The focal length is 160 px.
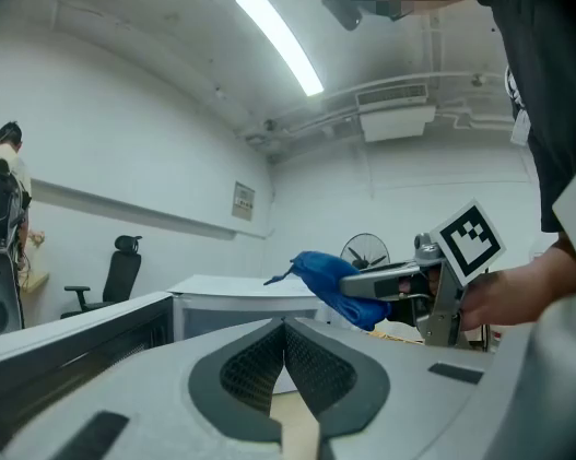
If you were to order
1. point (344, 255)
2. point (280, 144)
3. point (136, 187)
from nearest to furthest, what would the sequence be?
point (136, 187) → point (344, 255) → point (280, 144)

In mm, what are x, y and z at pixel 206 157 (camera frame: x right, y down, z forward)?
(-1073, -971, 1951)

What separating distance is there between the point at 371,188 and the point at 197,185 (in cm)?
236.1

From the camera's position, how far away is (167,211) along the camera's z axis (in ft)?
5.052

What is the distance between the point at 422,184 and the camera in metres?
1.912

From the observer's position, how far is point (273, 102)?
201.7 centimetres

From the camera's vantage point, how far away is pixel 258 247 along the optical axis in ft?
9.471

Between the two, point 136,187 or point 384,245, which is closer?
point 136,187

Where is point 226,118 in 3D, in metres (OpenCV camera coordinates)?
(-0.895, -1.697, 2.137)

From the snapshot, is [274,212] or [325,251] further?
[274,212]

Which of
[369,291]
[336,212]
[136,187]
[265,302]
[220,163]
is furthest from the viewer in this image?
[336,212]

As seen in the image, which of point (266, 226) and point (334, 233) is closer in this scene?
point (334, 233)

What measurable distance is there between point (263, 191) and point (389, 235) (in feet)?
7.119

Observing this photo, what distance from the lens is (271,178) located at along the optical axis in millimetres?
3191

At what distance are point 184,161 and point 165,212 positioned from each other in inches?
26.23

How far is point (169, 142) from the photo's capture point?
1513 millimetres

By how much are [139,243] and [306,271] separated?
1897mm

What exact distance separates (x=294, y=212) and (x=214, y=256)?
1462 millimetres

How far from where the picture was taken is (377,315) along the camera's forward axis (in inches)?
7.62

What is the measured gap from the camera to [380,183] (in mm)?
2203

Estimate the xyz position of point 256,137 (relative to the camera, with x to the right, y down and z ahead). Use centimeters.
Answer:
(-51.0, -156.0, 253.5)

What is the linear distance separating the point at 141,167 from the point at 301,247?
233.9 centimetres

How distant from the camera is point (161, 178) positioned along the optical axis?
4.805ft
